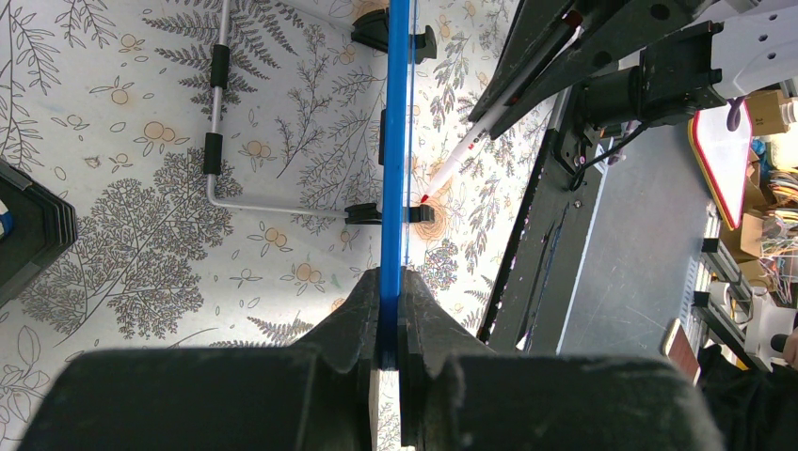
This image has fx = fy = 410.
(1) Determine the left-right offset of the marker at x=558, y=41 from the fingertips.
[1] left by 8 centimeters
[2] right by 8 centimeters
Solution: 2
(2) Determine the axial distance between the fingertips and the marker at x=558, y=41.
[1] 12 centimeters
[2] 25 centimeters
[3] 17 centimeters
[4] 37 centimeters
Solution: 1
